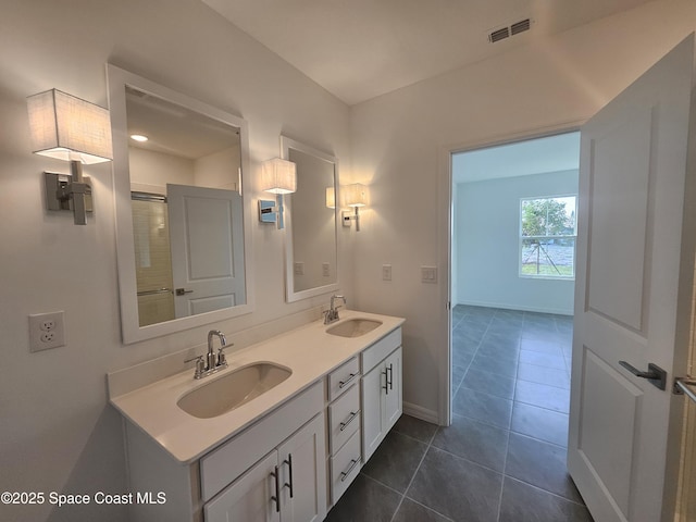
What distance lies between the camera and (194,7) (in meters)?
1.35

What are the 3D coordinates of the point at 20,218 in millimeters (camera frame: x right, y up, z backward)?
(-1083, 142, -905)

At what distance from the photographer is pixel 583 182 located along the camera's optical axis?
1508 mm

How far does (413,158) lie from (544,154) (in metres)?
3.17

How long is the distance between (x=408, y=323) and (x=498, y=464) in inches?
41.8

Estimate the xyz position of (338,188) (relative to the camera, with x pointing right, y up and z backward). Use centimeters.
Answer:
(-8, 63, -238)

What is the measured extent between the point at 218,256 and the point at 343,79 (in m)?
1.62

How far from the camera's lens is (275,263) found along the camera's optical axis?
1.80 m

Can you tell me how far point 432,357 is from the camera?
2199mm

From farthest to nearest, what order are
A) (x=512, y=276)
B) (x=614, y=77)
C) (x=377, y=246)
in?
(x=512, y=276), (x=377, y=246), (x=614, y=77)

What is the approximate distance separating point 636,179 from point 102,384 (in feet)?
7.53

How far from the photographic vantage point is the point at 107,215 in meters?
1.09

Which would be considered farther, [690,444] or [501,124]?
[501,124]

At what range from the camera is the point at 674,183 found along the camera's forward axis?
36.8 inches

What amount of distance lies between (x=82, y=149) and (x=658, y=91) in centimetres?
205

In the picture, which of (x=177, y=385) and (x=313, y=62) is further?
(x=313, y=62)

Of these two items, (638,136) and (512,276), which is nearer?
(638,136)

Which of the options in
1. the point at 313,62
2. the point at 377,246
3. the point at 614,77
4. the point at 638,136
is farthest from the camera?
the point at 377,246

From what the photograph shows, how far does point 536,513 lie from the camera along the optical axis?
1.45m

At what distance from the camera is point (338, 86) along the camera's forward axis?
217cm

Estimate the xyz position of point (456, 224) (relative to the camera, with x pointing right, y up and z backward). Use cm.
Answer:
(239, 80, -605)

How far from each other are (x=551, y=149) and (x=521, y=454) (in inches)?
152

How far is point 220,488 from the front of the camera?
89 cm
